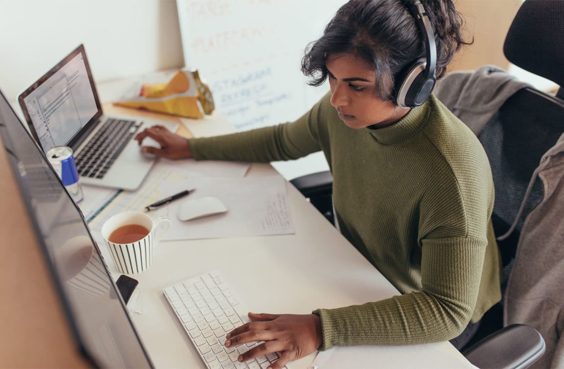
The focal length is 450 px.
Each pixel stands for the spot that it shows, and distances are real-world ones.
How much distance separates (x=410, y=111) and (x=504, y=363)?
18.4 inches

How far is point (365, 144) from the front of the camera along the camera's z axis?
0.95 meters

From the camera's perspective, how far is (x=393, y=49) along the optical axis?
735 millimetres

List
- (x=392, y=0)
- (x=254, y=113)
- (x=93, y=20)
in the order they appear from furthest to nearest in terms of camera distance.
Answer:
(x=254, y=113) → (x=93, y=20) → (x=392, y=0)

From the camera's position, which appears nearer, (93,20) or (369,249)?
(369,249)

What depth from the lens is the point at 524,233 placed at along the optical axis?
0.96m

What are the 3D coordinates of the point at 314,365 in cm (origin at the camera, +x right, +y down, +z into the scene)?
(5, 29, 72)

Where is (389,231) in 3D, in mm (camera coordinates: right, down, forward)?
(220, 96, 934)

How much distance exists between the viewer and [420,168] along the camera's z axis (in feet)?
2.72

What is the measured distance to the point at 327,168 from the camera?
214 centimetres

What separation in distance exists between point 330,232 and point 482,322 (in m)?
0.44

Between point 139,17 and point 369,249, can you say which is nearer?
point 369,249

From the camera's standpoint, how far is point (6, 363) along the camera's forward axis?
248mm

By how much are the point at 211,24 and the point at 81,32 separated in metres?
0.41

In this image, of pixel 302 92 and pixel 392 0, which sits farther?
pixel 302 92

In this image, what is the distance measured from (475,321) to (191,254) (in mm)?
623

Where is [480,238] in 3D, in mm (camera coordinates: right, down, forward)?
(333, 90, 763)

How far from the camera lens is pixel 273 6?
1.59m

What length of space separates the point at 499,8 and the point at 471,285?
1.23 metres

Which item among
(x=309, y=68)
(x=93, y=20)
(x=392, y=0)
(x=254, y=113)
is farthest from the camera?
(x=254, y=113)

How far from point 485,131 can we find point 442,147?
0.92 feet

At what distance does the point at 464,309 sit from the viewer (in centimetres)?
76

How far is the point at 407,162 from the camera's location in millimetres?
854
